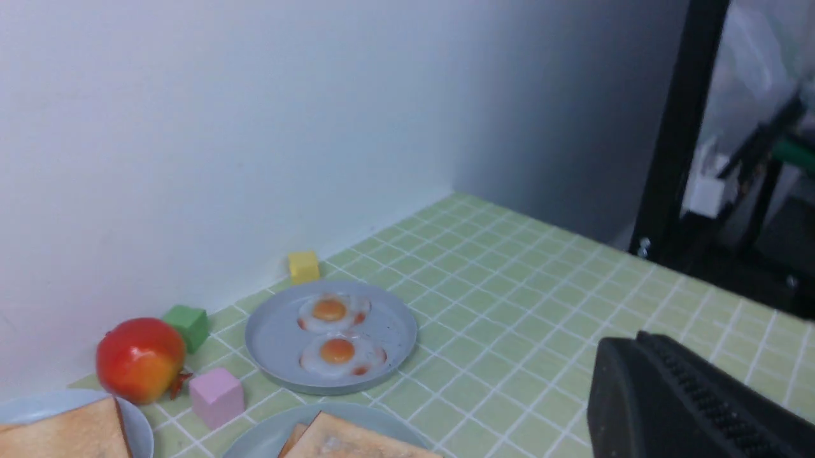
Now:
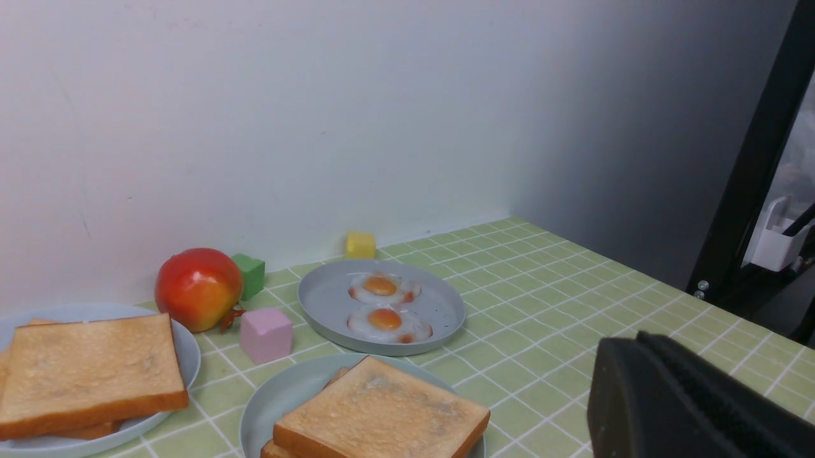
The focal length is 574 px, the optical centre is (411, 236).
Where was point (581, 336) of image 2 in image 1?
[531, 329]
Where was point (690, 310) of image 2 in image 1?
[634, 275]
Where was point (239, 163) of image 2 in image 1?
[161, 220]
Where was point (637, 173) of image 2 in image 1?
[575, 129]
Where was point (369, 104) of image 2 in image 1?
[290, 129]
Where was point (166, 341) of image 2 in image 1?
[114, 431]
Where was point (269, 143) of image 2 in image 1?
[189, 193]
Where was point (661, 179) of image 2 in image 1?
[599, 130]
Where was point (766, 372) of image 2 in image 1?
[709, 337]
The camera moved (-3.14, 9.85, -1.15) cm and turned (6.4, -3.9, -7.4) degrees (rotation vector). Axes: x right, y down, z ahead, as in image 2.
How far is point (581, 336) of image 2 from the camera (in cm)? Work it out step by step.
Match in image 1: (531, 329)
Lens distortion: small
With the camera's turn undone = (531, 329) rotated by (-6.4, 3.9, 7.4) degrees = (558, 416)
Disparity in y = 416 - 336 = 80 px
Pixels from centre = 416 - 236 = 180 px
Depth = (focal length * move down - pixels from centre * move ahead) / disparity = (574 * 9.85 - 180 * (-1.15)) / 80 = (5653.9 - (-207)) / 80 = 5860.9 / 80 = 73.3 cm
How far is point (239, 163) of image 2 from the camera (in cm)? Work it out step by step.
Match in image 1: (161, 220)
Lens distortion: small
With the camera's turn undone = (161, 220) rotated by (-6.4, 3.9, 7.4) degrees = (206, 255)
Disparity in y = 255 - 163 = 92 px
Pixels from centre = 255 - 236 = 19 px
Depth = (focal length * move down - pixels from centre * move ahead) / disparity = (574 * 9.85 - 19 * (-1.15)) / 92 = (5653.9 - (-21.85)) / 92 = 5675.75 / 92 = 61.7 cm
